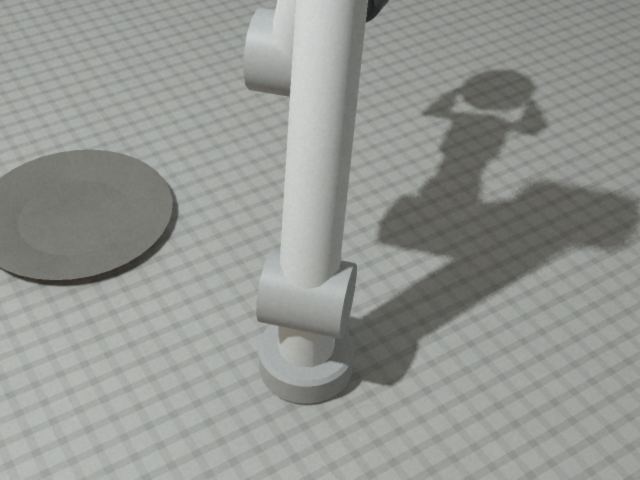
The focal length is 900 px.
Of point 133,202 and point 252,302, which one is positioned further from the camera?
point 133,202

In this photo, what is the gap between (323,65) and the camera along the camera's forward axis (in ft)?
2.27

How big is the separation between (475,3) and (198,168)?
59.9 cm

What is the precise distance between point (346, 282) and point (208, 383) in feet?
0.64

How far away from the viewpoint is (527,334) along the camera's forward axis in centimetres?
95.6

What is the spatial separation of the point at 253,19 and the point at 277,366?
0.33 m

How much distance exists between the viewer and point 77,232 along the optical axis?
3.429 feet

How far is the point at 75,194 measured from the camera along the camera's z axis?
1094 millimetres

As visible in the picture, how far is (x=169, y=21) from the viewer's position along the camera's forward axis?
1402 mm

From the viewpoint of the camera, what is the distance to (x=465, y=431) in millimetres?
865

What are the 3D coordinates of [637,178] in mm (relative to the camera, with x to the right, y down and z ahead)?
(405, -78, 1152)

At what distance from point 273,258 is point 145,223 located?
0.922ft

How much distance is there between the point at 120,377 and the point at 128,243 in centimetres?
18.3

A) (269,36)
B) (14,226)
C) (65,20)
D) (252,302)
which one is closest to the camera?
(269,36)

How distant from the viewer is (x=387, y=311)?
97.5 cm

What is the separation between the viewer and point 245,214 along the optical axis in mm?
1082

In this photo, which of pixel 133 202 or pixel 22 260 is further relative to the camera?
pixel 133 202

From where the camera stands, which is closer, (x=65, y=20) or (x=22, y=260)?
(x=22, y=260)

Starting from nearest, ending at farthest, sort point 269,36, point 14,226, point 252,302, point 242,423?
point 269,36
point 242,423
point 252,302
point 14,226

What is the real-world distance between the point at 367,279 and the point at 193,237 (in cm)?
21.0

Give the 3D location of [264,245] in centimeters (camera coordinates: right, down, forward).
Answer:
(-6.4, 0.6, 104.4)

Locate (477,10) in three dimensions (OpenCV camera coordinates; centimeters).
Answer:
(25.3, -36.9, 145.3)

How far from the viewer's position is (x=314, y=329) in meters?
0.82
